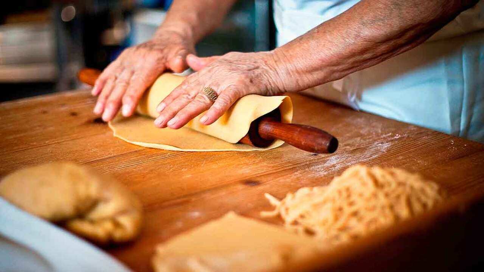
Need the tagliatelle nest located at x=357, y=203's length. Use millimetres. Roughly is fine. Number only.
190
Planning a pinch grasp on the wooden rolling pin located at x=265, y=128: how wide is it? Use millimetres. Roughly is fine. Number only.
47
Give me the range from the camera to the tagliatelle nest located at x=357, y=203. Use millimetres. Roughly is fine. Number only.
741
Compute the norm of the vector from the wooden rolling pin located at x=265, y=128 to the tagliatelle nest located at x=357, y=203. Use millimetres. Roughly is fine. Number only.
232
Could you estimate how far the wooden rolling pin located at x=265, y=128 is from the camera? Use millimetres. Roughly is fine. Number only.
940
